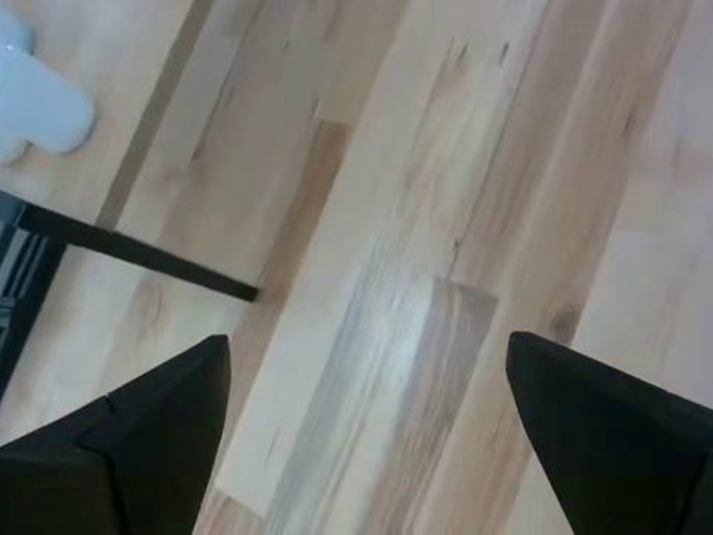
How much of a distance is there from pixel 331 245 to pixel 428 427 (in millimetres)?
133

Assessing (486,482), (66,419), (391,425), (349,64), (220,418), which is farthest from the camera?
(349,64)

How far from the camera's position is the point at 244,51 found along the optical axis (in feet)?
1.304

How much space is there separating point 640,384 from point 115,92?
23.8 cm

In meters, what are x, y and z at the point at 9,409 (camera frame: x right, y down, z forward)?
(-0.304, 0.124, 0.396)

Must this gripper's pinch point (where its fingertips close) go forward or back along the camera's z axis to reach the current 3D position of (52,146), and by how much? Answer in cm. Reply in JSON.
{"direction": "forward", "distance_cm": 10.4}

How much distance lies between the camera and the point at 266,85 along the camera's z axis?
1.254 feet

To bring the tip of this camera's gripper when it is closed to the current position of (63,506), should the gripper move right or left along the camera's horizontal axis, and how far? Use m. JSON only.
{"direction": "left", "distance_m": 0.033}

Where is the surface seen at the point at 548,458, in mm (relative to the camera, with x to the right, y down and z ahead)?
(36, 36, 92)

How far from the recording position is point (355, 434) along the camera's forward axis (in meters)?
0.301

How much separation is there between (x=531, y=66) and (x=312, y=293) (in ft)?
0.675

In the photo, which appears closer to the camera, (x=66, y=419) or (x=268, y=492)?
(x=66, y=419)

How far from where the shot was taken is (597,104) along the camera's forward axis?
0.299 metres

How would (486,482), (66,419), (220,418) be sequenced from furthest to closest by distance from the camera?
(486,482), (220,418), (66,419)

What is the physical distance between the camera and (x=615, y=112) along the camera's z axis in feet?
0.969

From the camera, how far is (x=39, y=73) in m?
0.197

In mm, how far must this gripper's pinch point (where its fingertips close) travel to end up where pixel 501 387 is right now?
196

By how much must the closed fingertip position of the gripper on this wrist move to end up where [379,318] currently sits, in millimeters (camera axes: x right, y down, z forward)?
(12, 13, 203)

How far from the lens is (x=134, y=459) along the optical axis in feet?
0.203

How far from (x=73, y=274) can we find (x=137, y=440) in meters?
0.407

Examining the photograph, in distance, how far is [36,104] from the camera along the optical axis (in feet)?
0.642

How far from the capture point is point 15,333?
396 mm

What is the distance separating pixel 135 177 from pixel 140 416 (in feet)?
0.596

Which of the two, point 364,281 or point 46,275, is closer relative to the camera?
point 364,281

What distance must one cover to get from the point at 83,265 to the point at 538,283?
36.3 centimetres

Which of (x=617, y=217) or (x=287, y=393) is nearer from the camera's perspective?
(x=617, y=217)

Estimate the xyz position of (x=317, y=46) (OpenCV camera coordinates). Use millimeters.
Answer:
(-31, -172, 374)
